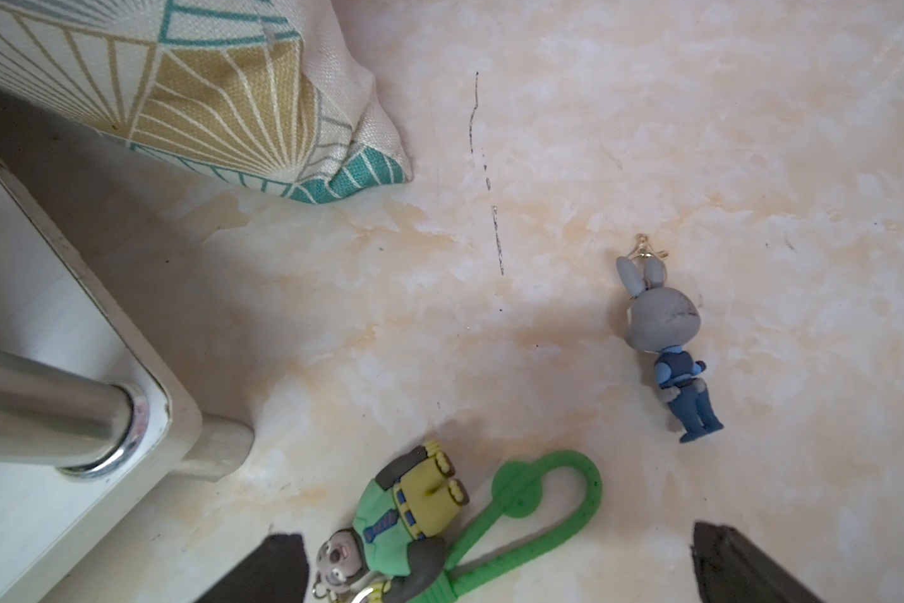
Q: If you kept only the pixel columns with index below width / 2, would the grey rabbit still be visible?
A: no
Q: Which side of the image, right or left, is farther from the grey rabbit?
A: left
